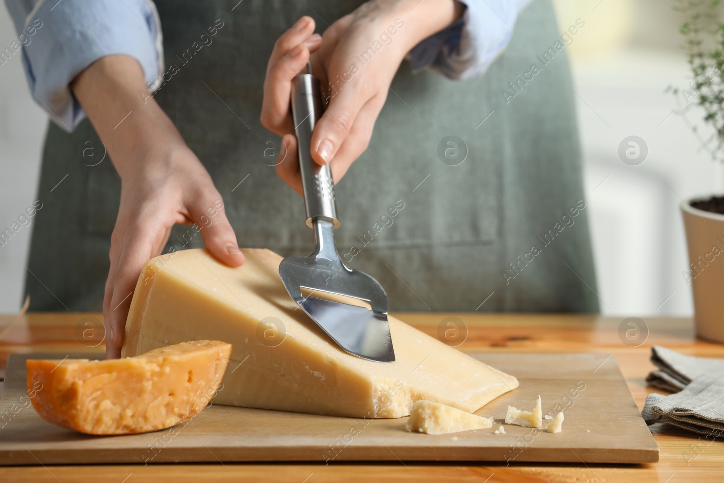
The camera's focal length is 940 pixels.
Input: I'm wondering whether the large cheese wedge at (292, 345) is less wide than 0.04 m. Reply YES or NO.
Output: NO
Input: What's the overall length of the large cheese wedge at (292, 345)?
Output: I make the large cheese wedge at (292, 345) about 0.275 m.
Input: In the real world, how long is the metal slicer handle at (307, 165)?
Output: Approximately 0.128 m.
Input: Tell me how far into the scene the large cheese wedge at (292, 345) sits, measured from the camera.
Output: 0.687 m, roughly.
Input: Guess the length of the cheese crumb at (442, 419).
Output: Estimated 0.056 m.
